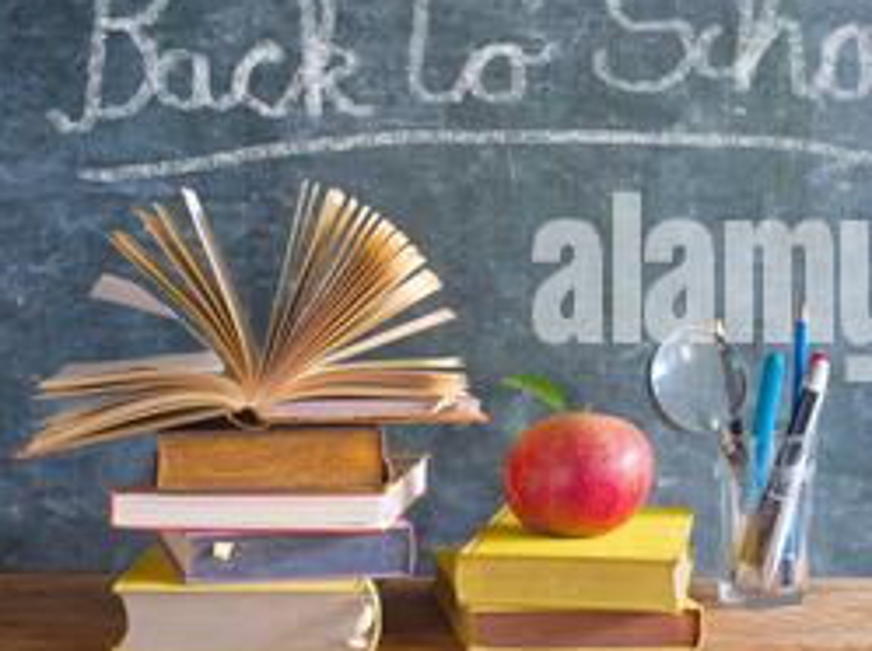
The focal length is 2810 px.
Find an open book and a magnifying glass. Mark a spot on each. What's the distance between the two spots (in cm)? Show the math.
Open book: pixel (295, 344), depth ≈ 146.4 cm
Magnifying glass: pixel (705, 393), depth ≈ 160.0 cm
Difference in the image plane ≈ 21.4 cm
Depth difference = 160.0 - 146.4 = 13.6 cm
Total distance = sqrt(difference in the image plane^2 + depth difference^2) = sqrt(21.4^2 + 13.6^2) = 25.4 cm
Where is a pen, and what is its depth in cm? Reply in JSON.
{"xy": [786, 477], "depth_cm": 154.4}
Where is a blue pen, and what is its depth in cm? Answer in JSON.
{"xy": [765, 425], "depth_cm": 155.7}
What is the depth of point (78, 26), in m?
1.648
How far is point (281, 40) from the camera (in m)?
1.653
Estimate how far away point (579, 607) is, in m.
1.447
